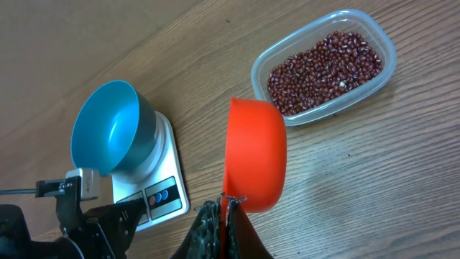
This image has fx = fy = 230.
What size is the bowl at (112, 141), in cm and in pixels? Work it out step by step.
Actual size ≈ 16.2 cm
Edges: (100, 174), (131, 85)
Apparent size = √((131 − 100)² + (174 − 85)²) = 94 px
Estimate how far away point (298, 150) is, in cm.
33.1
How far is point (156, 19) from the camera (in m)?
0.541
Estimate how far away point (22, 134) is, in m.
0.724
